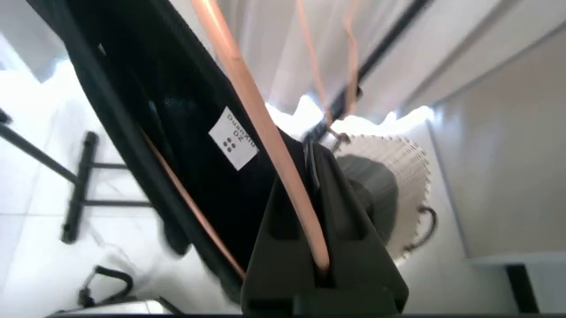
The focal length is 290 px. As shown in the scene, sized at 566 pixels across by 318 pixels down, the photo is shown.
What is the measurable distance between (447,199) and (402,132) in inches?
15.74

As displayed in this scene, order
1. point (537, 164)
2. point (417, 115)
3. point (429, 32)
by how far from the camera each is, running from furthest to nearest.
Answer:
point (417, 115)
point (537, 164)
point (429, 32)

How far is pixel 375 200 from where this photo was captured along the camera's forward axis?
1119 millimetres

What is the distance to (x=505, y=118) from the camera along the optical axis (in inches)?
48.69

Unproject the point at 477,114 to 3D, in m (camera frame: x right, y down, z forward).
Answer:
(0.931, -0.208, 1.356)

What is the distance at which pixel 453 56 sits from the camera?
1.051m

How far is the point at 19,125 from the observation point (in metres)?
1.016

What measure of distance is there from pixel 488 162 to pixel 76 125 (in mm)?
1736

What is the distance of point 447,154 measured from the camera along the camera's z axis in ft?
4.911

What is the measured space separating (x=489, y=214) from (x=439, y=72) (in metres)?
0.678

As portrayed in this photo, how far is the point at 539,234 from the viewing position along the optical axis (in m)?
1.091

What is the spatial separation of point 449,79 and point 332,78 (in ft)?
1.875

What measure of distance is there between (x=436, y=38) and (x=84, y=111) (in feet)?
4.235

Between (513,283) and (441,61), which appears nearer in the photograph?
(441,61)

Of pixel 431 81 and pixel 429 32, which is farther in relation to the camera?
pixel 431 81

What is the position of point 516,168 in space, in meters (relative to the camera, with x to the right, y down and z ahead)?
(0.979, 0.044, 1.181)

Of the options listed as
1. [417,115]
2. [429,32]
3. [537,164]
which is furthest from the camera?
[417,115]

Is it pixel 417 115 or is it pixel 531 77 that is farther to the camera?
pixel 417 115

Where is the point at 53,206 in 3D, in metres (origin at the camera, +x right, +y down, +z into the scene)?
(-0.789, 0.168, 0.972)

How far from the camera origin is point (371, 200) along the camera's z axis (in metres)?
1.137

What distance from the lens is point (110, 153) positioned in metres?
1.081

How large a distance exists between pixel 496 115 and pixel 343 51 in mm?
818

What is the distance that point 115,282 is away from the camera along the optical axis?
0.942 m
